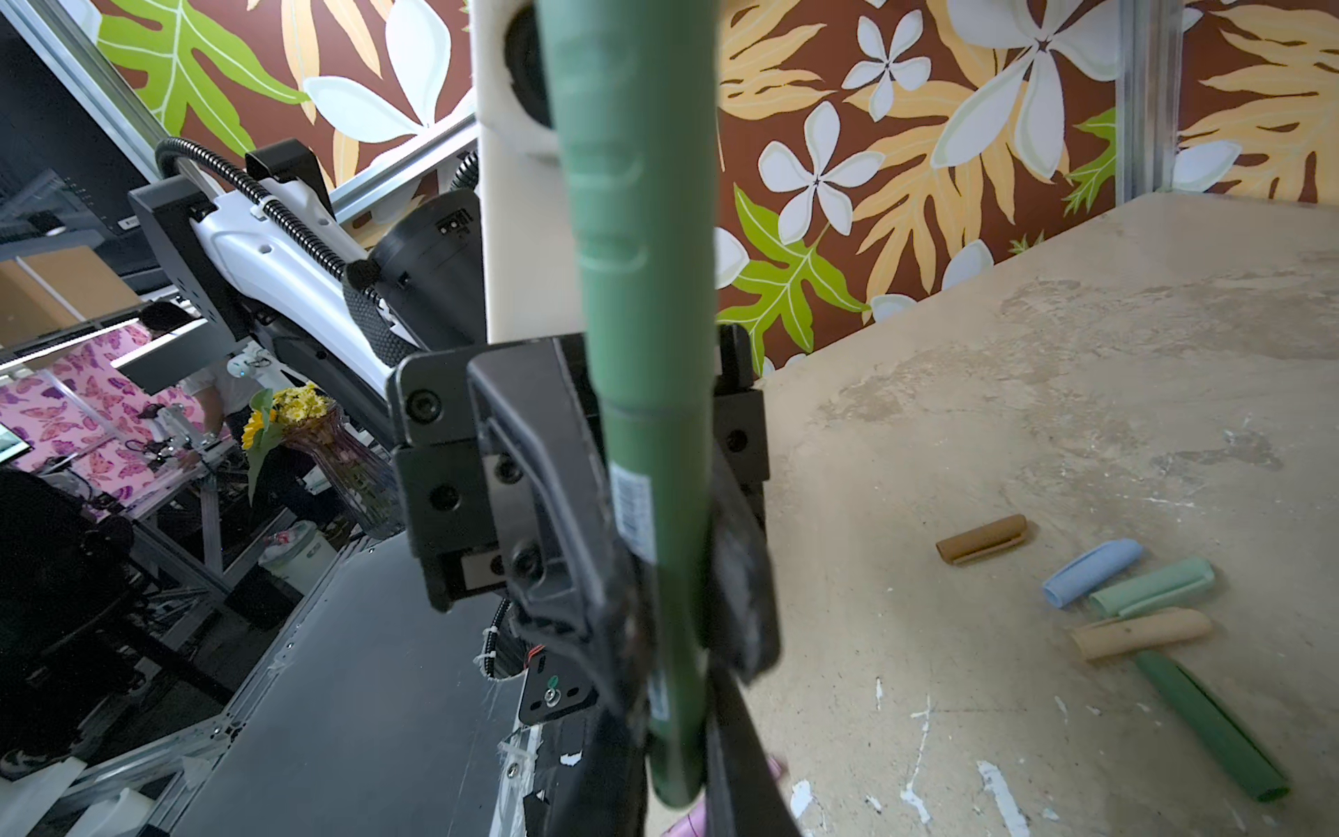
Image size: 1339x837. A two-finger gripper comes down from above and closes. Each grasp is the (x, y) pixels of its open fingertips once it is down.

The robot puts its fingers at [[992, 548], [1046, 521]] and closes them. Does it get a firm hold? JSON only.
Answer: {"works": false, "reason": "finger_hits_object"}

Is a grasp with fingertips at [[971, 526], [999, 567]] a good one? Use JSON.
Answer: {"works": true}

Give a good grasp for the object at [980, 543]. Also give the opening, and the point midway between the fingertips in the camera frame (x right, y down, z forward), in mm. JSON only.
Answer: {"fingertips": [[961, 516], [1010, 581]], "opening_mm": 57, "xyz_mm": [215, 83, 322]}

